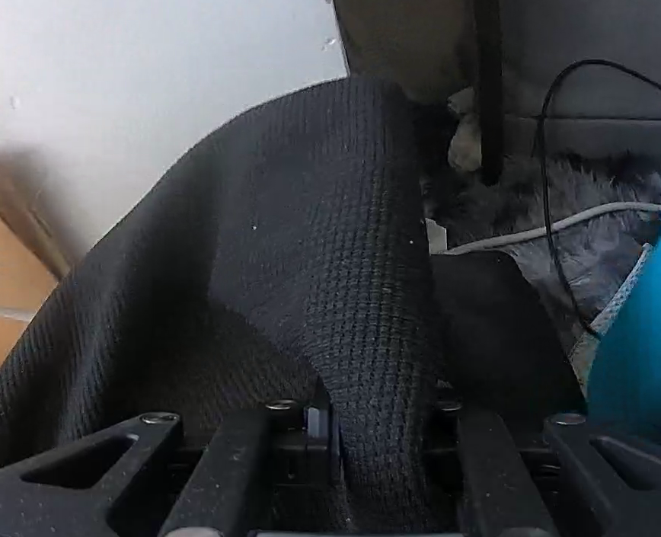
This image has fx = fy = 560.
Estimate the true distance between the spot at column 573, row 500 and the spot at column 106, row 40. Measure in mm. approximately 278mm
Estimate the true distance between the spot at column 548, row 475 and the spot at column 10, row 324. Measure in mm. approximately 376mm
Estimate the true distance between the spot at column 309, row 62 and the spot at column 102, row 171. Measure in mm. approximately 130mm
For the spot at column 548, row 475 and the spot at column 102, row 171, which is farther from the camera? the spot at column 102, row 171
